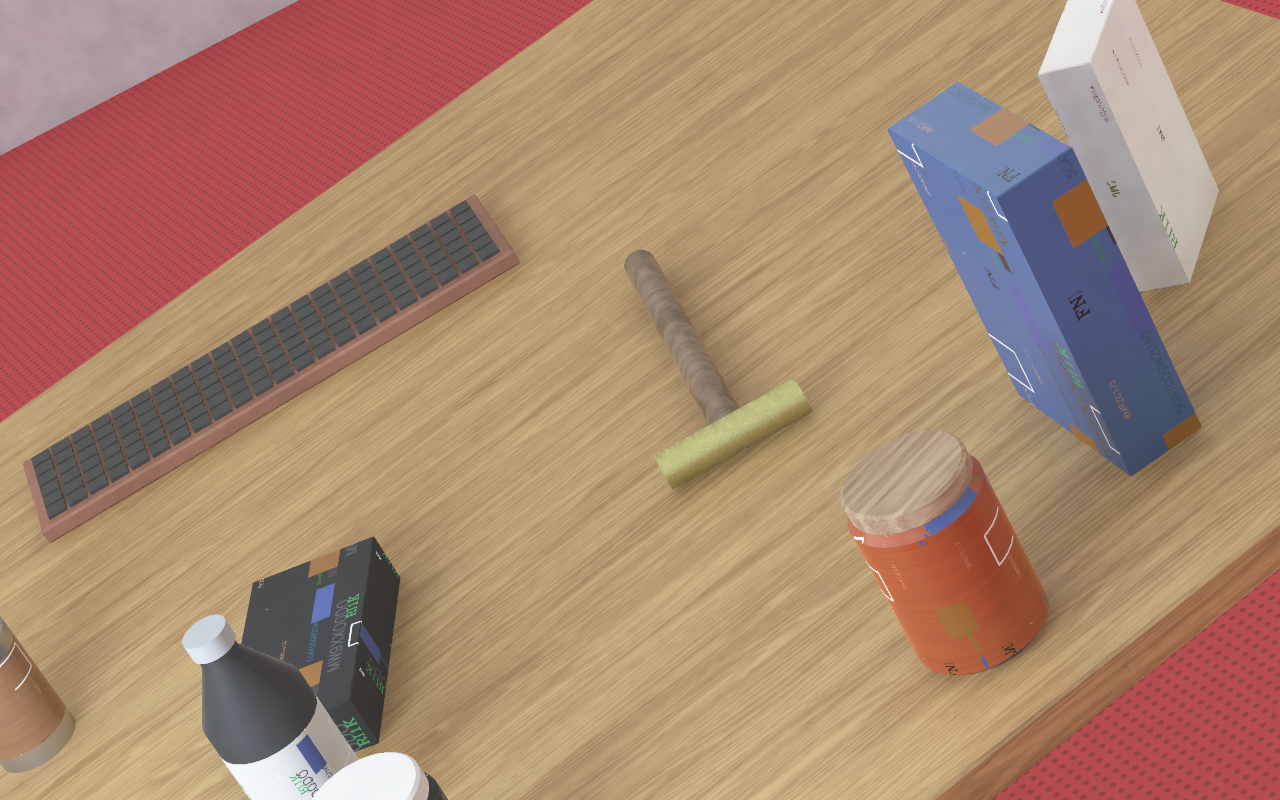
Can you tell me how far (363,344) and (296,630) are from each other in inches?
16.26

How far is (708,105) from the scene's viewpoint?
2.747 metres

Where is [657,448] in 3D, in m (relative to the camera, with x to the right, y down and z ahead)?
(0.012, 0.034, 2.362)

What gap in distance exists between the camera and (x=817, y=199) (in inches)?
100.02

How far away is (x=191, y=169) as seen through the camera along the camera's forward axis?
5.450 meters

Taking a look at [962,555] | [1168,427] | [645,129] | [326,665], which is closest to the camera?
[962,555]

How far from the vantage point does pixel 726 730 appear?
206.5cm

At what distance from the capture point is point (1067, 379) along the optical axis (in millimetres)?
2078

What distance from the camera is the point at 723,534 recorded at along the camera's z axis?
7.343 feet

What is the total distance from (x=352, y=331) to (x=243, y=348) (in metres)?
0.114

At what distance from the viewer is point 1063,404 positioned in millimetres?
2123

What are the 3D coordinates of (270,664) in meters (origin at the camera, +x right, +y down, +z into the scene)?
(-0.226, 0.162, 2.055)

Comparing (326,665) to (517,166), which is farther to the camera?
(517,166)

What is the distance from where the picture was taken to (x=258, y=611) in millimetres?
2348

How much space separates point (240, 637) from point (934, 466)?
66.3 cm

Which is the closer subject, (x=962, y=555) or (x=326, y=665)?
(x=962, y=555)

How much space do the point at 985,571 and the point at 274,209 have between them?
10.950ft
